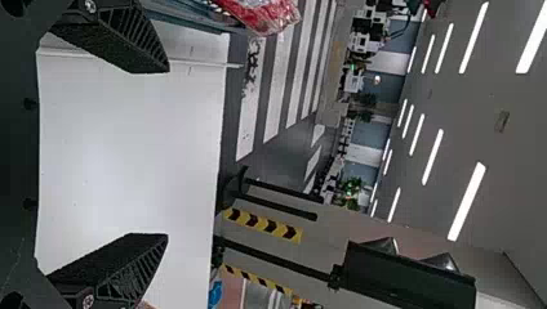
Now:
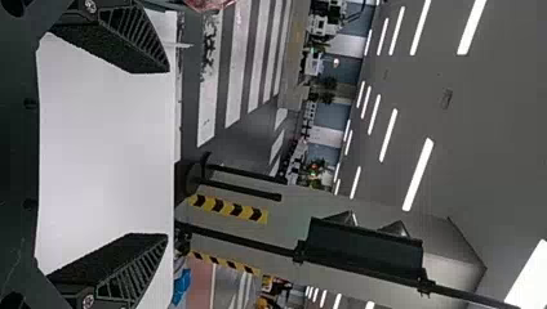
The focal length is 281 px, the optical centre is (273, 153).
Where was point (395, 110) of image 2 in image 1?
[441, 130]
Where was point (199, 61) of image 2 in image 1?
[242, 77]
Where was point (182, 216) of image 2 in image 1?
[217, 230]
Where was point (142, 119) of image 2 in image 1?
[191, 138]
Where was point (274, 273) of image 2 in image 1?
[305, 295]
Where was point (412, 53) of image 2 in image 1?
[461, 71]
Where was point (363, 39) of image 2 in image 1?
[406, 56]
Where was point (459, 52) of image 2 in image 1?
[519, 70]
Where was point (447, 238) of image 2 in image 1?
[503, 277]
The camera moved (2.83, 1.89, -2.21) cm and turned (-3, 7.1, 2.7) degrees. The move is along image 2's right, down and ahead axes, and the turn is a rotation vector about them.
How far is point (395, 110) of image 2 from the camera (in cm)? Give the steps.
In image 1: (441, 130)
Lens distortion: small
With the camera's turn undone = (441, 130) rotated by (3, -7.1, -2.7) degrees = (396, 110)
Shift in x = 396 − 395 = 1 px, too small to triangulate
Depth by eye ≈ 622.8 cm
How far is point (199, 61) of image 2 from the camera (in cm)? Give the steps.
In image 1: (242, 77)
Lens distortion: small
With the camera's turn undone = (242, 77) rotated by (3, -7.1, -2.7) degrees = (201, 61)
Shift in x = 201 − 199 = 2 px, too small to triangulate
Depth by eye ≈ 238.3 cm
